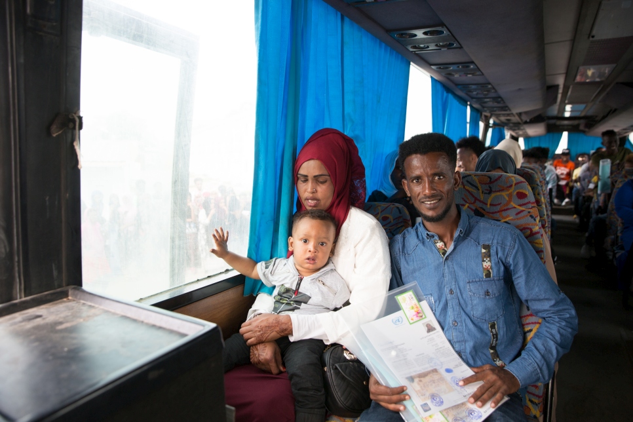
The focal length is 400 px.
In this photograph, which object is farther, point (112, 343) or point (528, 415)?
point (528, 415)

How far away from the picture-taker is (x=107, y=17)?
4.69ft

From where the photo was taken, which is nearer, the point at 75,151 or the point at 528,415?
the point at 75,151

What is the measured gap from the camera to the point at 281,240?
2.14 meters

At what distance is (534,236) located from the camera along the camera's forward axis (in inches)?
71.4

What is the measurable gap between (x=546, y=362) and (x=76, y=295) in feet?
5.28

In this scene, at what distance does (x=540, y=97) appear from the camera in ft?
20.2

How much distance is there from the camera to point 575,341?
3.42m

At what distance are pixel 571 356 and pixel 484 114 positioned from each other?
5801 millimetres

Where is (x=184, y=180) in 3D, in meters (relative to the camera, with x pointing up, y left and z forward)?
(0.14, 0.59, 1.81)

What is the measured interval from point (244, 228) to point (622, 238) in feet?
13.1

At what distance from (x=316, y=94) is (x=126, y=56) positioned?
1121 mm

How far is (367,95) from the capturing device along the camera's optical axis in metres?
3.03

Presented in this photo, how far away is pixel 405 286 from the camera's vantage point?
1649mm

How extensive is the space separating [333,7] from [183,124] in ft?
4.54

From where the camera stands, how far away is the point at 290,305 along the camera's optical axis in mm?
1842

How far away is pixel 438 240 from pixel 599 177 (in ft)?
19.1

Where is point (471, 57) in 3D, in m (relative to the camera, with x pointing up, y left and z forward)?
(1.46, -1.47, 3.83)

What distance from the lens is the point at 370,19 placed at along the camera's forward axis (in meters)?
2.80

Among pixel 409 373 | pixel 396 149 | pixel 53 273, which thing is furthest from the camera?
pixel 396 149

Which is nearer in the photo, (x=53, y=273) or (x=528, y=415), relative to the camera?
(x=53, y=273)

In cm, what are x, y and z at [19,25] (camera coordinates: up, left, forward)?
(48, 77, 105)

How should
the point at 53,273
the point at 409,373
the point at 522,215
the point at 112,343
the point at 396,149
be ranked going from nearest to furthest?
the point at 112,343 → the point at 53,273 → the point at 409,373 → the point at 522,215 → the point at 396,149
